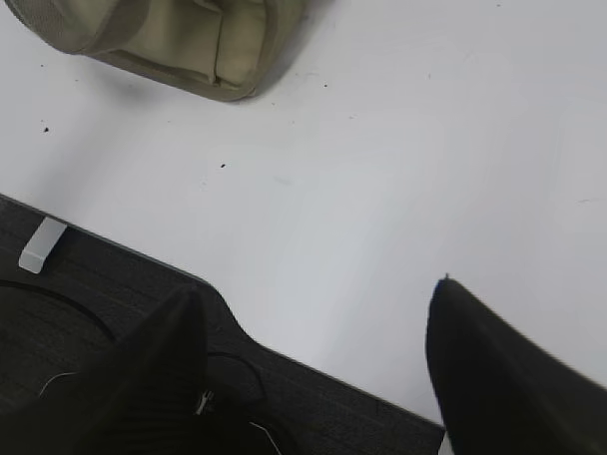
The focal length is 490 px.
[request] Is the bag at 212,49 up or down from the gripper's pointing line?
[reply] up
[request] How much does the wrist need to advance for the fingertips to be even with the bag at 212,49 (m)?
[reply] 0.280 m
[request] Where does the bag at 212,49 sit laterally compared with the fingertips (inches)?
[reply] left 2.8 in
